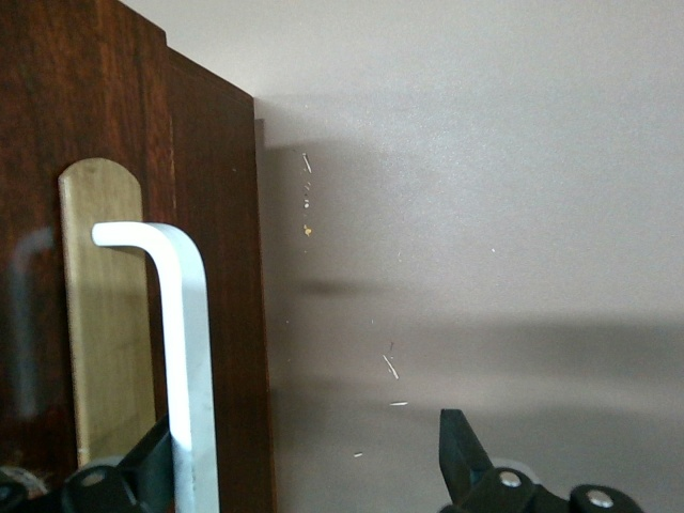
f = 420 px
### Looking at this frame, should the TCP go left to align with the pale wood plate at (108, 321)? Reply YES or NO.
YES

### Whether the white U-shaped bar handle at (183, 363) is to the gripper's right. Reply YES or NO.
NO

